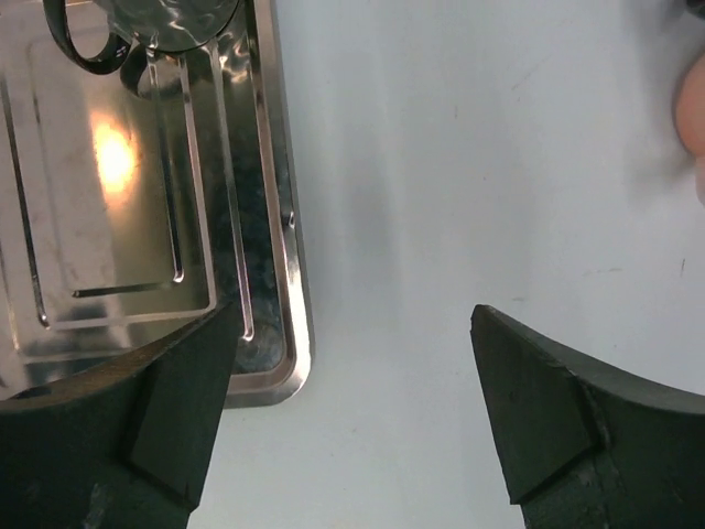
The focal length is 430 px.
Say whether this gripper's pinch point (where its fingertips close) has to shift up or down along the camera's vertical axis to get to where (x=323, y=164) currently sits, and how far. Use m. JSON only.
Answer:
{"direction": "up", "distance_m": 0.083}

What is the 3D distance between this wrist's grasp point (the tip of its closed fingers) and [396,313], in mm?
138

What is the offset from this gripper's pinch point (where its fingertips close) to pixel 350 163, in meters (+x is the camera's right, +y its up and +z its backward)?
(-0.003, 0.084, -0.128)

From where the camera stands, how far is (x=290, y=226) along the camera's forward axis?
27.8 centimetres

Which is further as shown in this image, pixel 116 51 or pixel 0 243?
pixel 0 243

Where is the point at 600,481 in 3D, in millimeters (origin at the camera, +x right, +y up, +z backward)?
(41, -36, -73)

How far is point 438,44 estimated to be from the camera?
266mm

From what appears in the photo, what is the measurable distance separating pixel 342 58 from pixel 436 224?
12.1cm

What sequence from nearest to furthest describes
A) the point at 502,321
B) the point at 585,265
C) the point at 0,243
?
the point at 502,321 < the point at 585,265 < the point at 0,243

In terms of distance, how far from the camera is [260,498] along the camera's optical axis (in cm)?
30.4

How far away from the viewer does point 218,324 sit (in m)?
0.13

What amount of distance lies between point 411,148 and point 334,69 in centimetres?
7.0

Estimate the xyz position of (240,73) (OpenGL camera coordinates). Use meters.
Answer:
(-0.075, 0.125, -0.276)

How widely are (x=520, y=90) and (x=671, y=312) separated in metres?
0.17

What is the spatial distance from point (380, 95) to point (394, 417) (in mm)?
211

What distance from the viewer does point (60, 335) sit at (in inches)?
11.94

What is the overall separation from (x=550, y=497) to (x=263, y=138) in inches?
9.87

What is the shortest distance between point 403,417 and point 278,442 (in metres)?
0.09

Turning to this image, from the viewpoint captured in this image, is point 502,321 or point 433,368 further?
point 433,368

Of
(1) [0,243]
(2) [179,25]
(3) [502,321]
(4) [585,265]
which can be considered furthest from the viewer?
(1) [0,243]

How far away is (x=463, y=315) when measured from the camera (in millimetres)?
281

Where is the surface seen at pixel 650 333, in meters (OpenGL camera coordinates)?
(0.187, -0.042, -0.272)

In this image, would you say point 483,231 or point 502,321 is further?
point 483,231

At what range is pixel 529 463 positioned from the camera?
0.10 meters

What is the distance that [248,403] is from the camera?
0.29m

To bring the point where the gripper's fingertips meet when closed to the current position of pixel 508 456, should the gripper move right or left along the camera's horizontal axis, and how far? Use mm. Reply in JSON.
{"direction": "right", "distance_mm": 42}

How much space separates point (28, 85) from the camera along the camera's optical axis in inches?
11.36
